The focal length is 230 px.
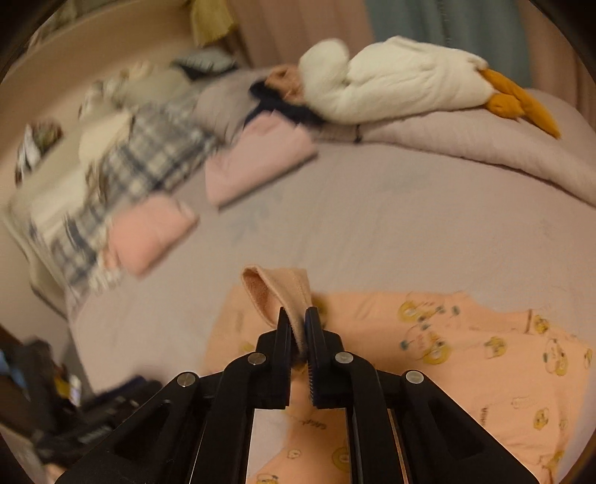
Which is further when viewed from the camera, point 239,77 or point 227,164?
point 239,77

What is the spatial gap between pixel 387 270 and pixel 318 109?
0.355 m

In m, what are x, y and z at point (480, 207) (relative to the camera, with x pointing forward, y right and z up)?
(0.258, 0.270, 0.074)

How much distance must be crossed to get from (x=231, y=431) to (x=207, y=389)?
0.078 feet

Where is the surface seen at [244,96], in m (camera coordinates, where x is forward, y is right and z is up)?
(0.569, -0.159, 0.487)

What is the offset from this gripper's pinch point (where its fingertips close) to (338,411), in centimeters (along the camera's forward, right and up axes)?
(3.0, 3.3, -9.1)

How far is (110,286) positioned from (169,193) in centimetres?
32.8

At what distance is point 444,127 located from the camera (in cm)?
32.6

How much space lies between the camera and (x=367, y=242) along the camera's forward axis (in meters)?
0.287

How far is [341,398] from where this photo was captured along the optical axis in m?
0.066

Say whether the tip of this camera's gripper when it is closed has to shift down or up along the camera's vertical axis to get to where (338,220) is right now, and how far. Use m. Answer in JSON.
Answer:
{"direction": "up", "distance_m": 0.090}

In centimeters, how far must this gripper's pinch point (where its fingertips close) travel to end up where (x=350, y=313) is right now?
11.5

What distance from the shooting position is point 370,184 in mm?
355

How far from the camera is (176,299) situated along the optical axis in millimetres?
301

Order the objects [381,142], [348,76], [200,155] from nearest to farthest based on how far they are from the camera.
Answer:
[348,76], [381,142], [200,155]

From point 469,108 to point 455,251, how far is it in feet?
1.296

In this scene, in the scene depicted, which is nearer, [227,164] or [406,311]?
[406,311]

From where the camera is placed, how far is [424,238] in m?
0.261

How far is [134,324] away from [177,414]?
315 mm

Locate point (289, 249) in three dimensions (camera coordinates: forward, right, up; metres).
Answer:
(0.334, -0.012, 0.012)

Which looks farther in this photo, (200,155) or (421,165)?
(200,155)

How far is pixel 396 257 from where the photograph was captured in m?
0.259

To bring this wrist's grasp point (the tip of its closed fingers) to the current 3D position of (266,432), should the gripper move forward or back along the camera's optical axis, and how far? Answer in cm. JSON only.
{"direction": "forward", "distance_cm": 3.9}

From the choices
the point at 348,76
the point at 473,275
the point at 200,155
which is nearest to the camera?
the point at 473,275

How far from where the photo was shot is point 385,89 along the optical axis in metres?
0.327

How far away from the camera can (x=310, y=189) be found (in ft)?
1.306

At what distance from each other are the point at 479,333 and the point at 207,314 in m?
0.311
